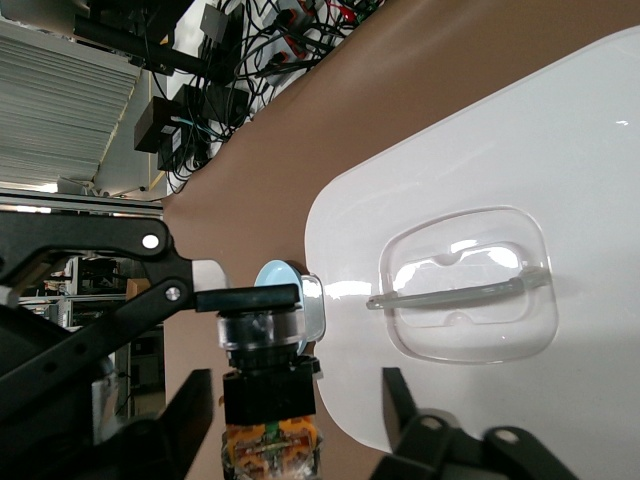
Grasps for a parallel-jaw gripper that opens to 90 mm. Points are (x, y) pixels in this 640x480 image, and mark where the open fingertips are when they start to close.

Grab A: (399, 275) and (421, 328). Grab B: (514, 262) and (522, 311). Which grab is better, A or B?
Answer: A

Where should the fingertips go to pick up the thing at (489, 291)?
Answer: [[437, 275], [444, 318]]

